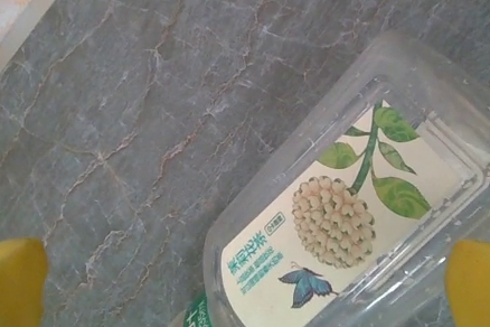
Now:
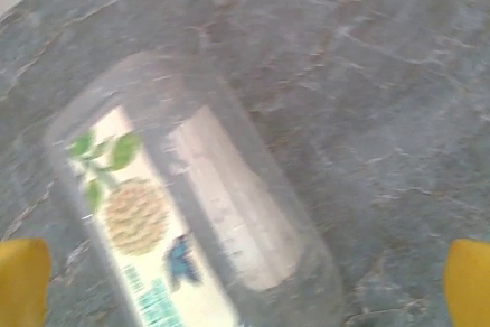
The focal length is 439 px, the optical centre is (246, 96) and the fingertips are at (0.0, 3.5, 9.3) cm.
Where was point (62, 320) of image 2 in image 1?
[90, 319]
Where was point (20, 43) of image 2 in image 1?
[20, 89]
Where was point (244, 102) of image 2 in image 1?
[197, 109]
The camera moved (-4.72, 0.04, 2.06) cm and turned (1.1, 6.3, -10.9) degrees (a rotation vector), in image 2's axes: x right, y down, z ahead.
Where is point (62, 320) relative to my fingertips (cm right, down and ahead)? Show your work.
Same point in image 1: (90, 319)
Lens distortion: small
With the camera's turn undone = (90, 319) rotated by (-1.1, -6.3, 10.9) degrees = (-12, 301)
Shift in x = -12 − 62 = -74 px
Pixels from centre = -12 − 246 = -258 px
Depth = (focal length × move right − pixels from centre × move ahead) ÷ shift = (439 × (-4.72) − (-258) × 2.06) ÷ (-74) = (-2072.08 − (-531.48)) ÷ (-74) = -1540.6 ÷ (-74) = 20.8 cm
Right of the camera ≈ -8.8 cm
Down from the camera ≈ 10.8 cm
Offset = (right, down, depth) − fingertips = (-8.8, 10.8, 20.8) − (0.0, 3.5, 9.3) = (-8.8, 7.3, 11.5) cm
Is that point where the fingertips would close? no
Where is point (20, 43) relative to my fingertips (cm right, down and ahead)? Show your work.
Same point in image 1: (20, 89)
Lens distortion: small
With the camera's turn undone = (20, 89) rotated by (-1.1, -6.3, 10.9) degrees = (-39, 47)
Shift in x = -39 − 20 = -59 px
Pixels from centre = -39 − 246 = -285 px
Depth = (focal length × move right − pixels from centre × move ahead) ÷ shift = (439 × (-4.72) − (-285) × 2.06) ÷ (-59) = (-2072.08 − (-587.1)) ÷ (-59) = -1484.98 ÷ (-59) = 25.2 cm
Right of the camera = (x − centre x) × depth ÷ focal length = (20 − 246) × 25.2 ÷ 439 = -13.0 cm
Down from the camera = (y − centre y) × depth ÷ focal length = (43 − 96) × 25.2 ÷ 439 = -3.0 cm
Offset = (right, down, depth) − fingertips = (-13.0, -3.0, 25.2) − (0.0, 3.5, 9.3) = (-13.0, -6.5, 15.9) cm
Is that point where the fingertips would close? no
